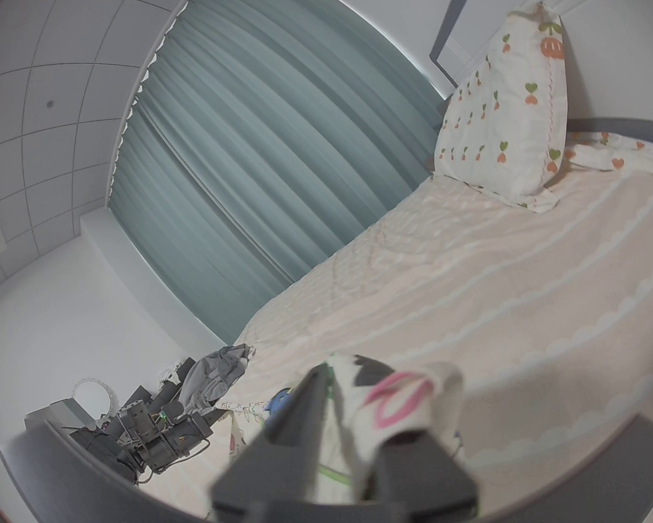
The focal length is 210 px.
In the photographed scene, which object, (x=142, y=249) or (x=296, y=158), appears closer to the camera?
(x=296, y=158)

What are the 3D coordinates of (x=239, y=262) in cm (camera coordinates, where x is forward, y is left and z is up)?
(185.8, 78.7, -1.6)

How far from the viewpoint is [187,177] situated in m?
1.592

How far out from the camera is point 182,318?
2.352 metres

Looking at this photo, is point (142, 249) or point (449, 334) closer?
point (449, 334)

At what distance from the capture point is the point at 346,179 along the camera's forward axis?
1.313 meters

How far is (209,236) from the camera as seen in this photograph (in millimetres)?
1820

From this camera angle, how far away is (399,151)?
116.9 centimetres

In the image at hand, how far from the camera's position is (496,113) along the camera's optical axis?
0.300 m

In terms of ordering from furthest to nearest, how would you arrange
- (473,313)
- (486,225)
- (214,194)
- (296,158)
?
(214,194)
(296,158)
(486,225)
(473,313)

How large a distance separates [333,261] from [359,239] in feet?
0.574

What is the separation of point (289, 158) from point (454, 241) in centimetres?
125.8

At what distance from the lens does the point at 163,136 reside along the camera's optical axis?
1.462 m

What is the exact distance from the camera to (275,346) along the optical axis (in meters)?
0.720

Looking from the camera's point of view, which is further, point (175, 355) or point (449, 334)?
point (175, 355)

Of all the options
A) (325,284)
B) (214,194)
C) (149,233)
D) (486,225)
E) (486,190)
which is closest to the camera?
(486,225)

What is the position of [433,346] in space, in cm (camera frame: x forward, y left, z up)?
(25.6, -14.2, -11.5)

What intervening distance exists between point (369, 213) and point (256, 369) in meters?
1.115

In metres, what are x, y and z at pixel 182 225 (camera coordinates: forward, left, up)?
(1.852, 1.417, 0.347)

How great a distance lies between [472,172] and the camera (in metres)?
0.441

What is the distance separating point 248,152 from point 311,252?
874mm

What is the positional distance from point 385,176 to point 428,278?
1.052m

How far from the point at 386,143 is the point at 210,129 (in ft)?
4.297
